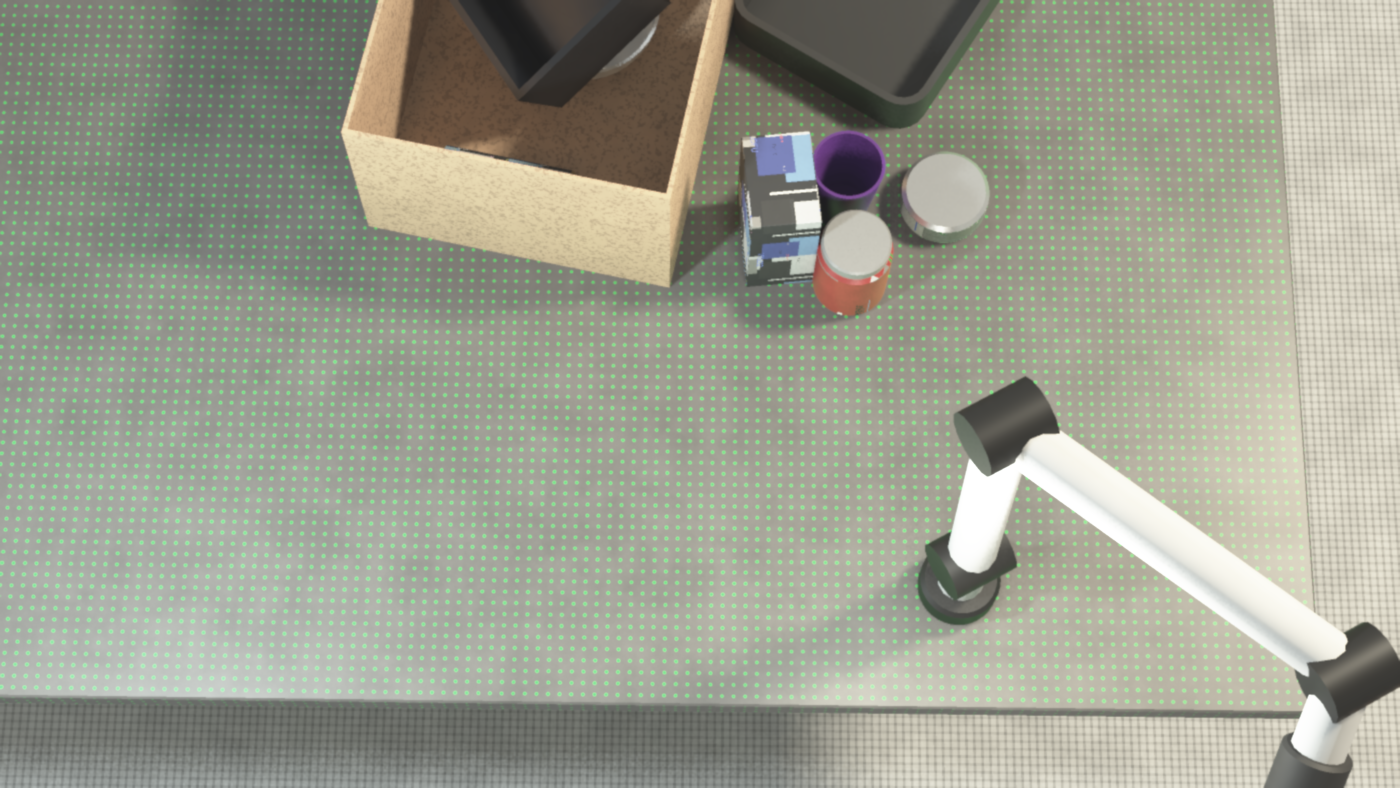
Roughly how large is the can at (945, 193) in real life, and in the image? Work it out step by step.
Actual span ≈ 8.9 cm
Edge pixels: (930, 239), (958, 154)
Span in the image = √((958 − 930)² + (239 − 154)²) = 89 px
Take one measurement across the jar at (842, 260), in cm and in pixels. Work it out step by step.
Actual span ≈ 7.0 cm
Edge pixels: (816, 256), (889, 268)
Span in the image = √((889 − 816)² + (268 − 256)²) = 74 px
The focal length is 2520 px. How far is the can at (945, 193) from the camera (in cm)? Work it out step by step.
Depth = focal length × actual span / span in the image = 2520 × 8.9 / 89 = 252.0 cm
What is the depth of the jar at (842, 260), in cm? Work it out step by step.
Depth = focal length × actual span / span in the image = 2520 × 7.0 / 74 = 238.4 cm
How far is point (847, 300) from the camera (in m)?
2.392
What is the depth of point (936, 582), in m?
2.318
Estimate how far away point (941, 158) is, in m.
2.452
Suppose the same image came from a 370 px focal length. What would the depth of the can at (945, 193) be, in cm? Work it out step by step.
Depth = focal length × actual span / span in the image = 370 × 8.9 / 89 = 37.0 cm
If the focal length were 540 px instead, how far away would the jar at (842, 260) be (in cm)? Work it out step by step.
Depth = focal length × actual span / span in the image = 540 × 7.0 / 74 = 51.1 cm
